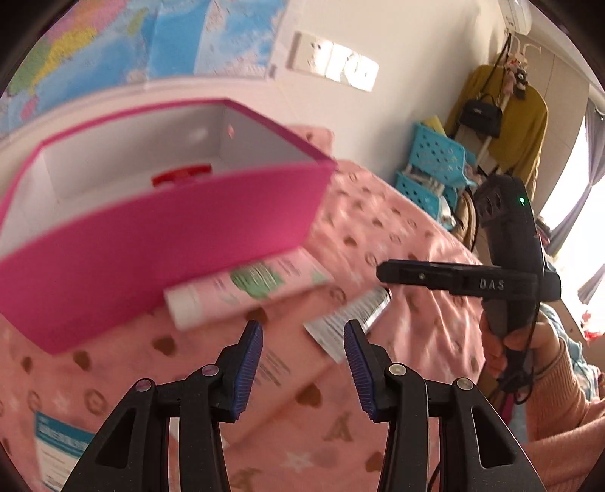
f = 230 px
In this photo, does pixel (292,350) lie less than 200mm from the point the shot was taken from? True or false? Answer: True
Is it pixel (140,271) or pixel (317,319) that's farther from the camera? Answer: pixel (317,319)
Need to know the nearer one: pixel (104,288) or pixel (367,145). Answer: pixel (104,288)
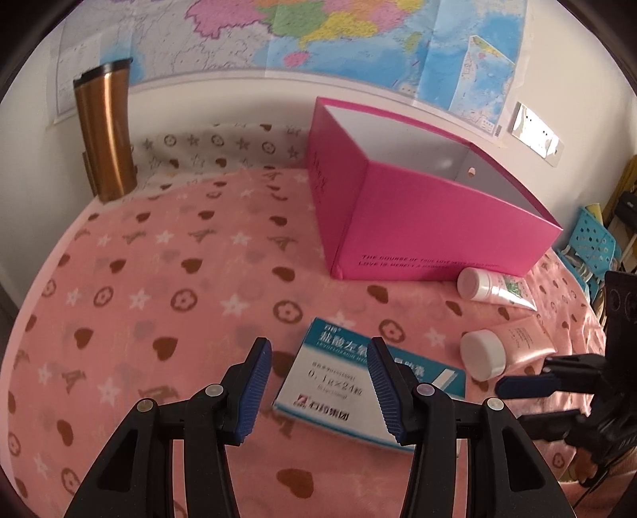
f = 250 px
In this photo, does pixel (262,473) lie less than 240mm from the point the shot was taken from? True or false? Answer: True
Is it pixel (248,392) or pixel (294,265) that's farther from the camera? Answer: pixel (294,265)
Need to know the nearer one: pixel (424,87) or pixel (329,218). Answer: pixel (329,218)
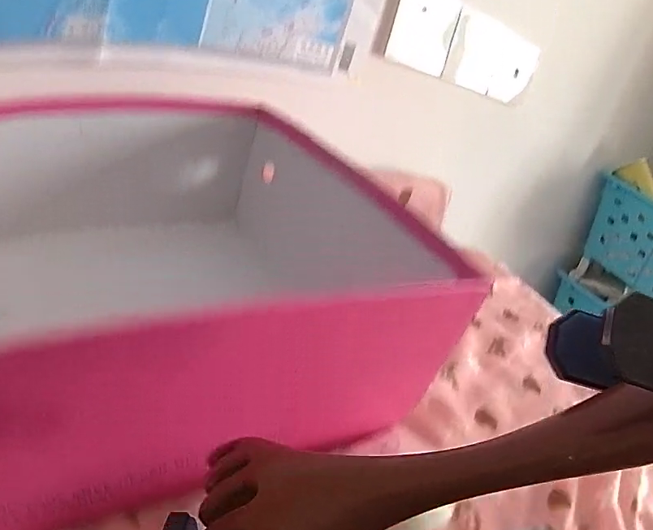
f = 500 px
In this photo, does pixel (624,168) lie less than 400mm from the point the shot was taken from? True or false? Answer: False
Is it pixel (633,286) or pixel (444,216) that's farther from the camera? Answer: pixel (633,286)
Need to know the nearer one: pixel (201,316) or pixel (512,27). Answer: pixel (201,316)
